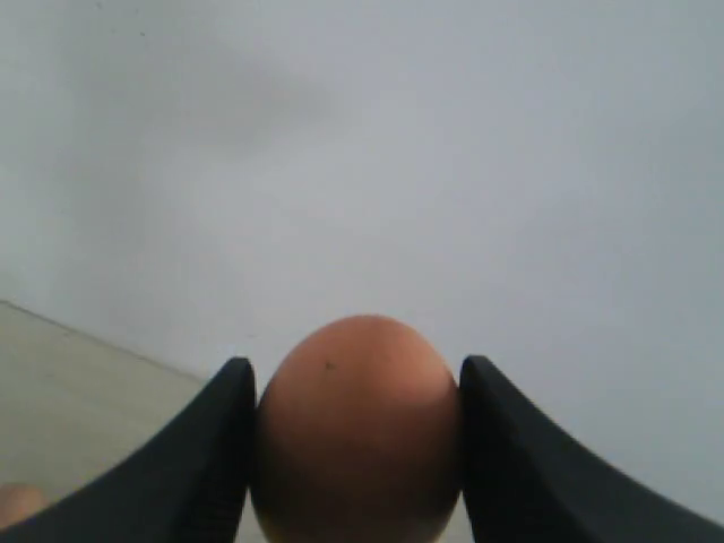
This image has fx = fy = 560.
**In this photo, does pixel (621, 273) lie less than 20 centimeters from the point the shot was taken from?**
no

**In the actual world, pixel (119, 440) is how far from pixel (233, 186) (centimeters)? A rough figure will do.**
20 centimeters

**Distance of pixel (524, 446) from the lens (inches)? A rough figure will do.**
3 inches

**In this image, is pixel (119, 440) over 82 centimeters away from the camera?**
no

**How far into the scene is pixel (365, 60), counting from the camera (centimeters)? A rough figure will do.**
33 centimeters

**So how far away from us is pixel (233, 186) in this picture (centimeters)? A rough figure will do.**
40 centimeters

